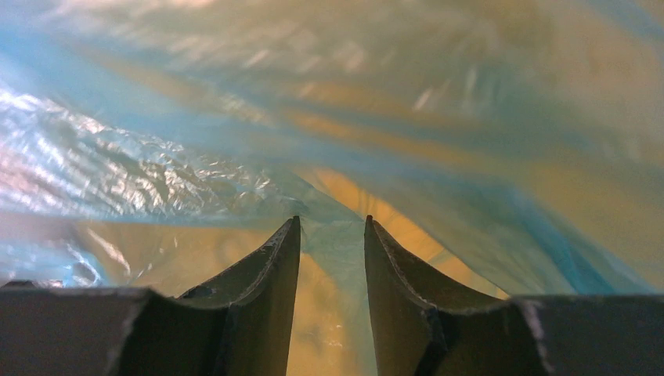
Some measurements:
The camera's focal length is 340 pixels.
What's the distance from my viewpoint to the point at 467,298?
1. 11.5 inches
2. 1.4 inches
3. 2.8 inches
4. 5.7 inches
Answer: 3
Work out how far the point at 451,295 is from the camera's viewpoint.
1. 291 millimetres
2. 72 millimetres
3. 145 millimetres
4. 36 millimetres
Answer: 2
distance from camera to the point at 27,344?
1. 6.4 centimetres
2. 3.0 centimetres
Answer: 2
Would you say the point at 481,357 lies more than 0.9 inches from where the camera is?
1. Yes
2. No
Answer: 1
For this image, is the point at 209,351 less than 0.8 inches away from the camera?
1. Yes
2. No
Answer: 2
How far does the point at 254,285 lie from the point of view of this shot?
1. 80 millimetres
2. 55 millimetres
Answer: 1
